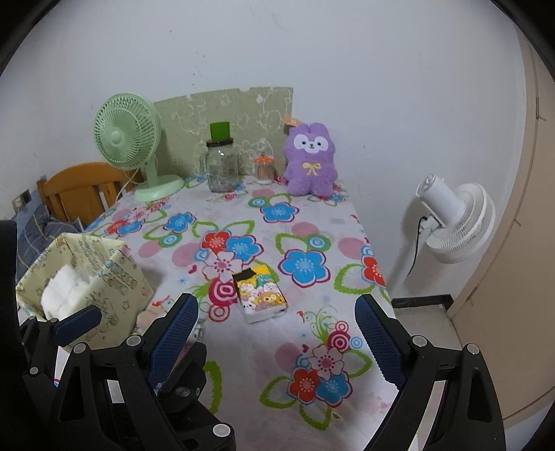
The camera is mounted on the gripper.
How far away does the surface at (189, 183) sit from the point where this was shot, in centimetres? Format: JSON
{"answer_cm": 63.1}

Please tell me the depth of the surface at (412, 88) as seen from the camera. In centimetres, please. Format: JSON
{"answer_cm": 43.8}

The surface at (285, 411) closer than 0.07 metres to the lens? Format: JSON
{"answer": false}

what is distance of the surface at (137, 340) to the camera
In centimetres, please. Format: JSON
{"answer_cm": 6.7}

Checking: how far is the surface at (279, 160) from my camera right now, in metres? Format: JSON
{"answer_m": 0.635}

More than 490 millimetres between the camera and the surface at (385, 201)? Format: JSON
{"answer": true}

